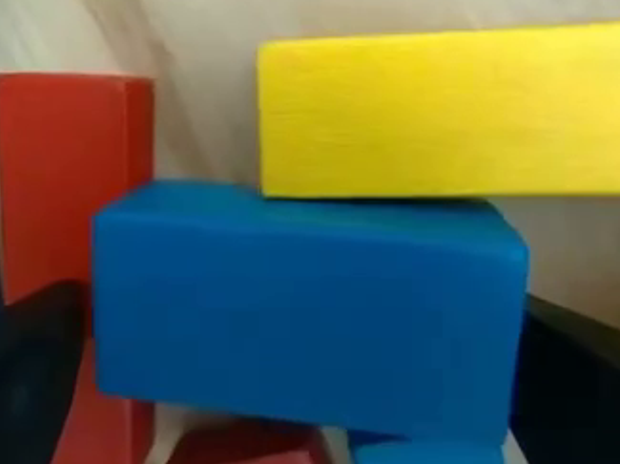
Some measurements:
| grip width for the short blue block at <310, 308> | 0.030 m. |
| depth to the long yellow block at <540, 111> | 0.081 m. |
